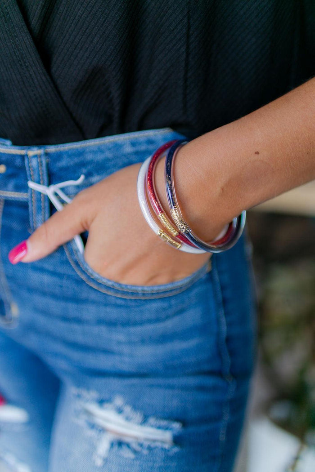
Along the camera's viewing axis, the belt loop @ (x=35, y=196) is 0.316 m out.
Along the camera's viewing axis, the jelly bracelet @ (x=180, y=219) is 0.285 m out.
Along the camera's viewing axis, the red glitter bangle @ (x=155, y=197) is 0.285 m out.
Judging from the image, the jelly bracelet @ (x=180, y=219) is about 0.064 m long.
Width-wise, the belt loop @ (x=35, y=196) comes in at 0.011 m.
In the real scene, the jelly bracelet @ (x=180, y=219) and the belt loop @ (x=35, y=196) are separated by 0.097 m, point to point.
